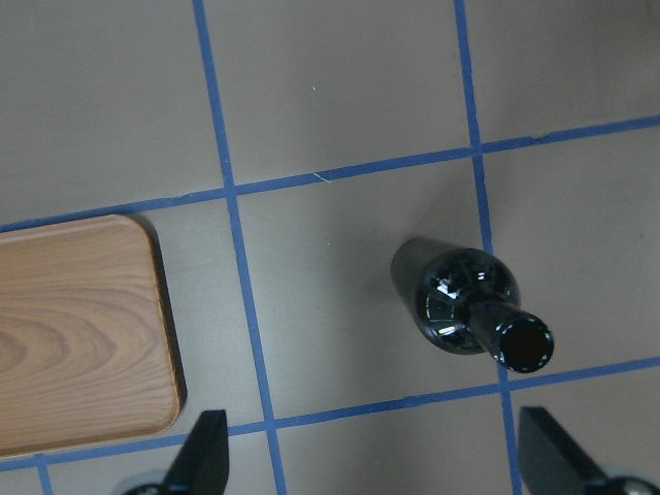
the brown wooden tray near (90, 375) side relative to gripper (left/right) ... left
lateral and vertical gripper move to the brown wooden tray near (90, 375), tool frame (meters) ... 0.260 to the left, 0.107 down
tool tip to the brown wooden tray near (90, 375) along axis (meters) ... 0.311
